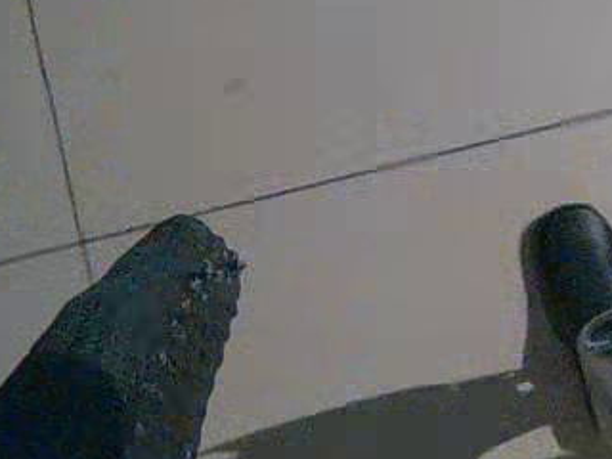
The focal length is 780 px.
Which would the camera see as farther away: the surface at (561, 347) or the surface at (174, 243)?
surface at (561, 347)
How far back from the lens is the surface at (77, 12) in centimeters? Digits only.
69.3
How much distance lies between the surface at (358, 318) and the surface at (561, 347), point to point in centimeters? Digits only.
16.3
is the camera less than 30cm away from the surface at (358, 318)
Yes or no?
No.
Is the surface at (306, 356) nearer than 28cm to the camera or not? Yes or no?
No.
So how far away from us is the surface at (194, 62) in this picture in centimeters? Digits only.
67.5
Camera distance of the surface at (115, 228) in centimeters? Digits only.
68.2
